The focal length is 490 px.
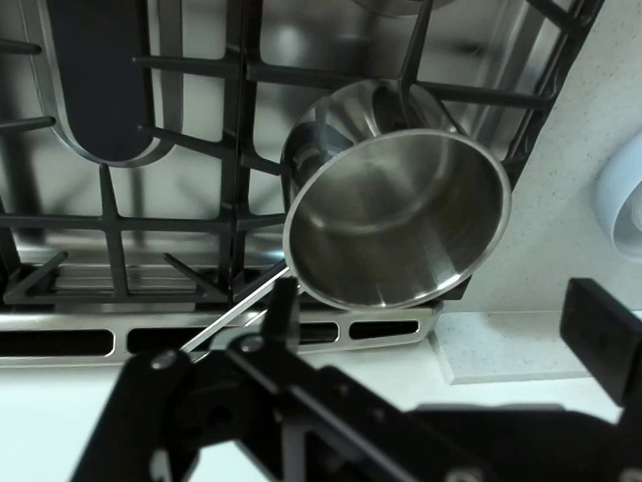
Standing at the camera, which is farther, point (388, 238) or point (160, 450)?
point (388, 238)

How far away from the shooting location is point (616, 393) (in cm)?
12.9

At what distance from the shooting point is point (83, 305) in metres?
0.498

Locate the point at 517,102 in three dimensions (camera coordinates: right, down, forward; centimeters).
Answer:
(16.9, -11.9, 41.8)

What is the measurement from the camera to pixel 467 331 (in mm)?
655

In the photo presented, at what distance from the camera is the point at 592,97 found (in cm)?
48.5

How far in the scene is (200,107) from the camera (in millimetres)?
456

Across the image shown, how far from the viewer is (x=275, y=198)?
0.479 metres

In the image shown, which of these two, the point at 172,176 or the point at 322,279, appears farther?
the point at 172,176

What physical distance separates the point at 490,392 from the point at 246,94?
458 mm

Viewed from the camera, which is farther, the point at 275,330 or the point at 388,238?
the point at 388,238

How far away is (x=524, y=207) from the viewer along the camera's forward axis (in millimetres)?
567

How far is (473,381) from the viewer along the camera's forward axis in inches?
23.93

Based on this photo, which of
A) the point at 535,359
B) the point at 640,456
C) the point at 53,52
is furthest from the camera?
the point at 535,359

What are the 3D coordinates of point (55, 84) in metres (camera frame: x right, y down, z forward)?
(-0.215, -0.127, 0.404)

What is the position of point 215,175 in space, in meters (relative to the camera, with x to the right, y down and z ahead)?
(-0.112, -0.069, 0.526)

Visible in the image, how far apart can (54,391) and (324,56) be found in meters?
0.428

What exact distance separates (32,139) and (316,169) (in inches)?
12.60

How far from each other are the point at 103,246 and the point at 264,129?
0.675ft

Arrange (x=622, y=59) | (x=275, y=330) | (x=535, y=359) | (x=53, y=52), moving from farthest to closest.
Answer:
(x=535, y=359) → (x=622, y=59) → (x=53, y=52) → (x=275, y=330)

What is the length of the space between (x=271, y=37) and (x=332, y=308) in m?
0.292

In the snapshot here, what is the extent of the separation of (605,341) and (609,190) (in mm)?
466

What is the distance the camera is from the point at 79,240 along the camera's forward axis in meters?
0.489
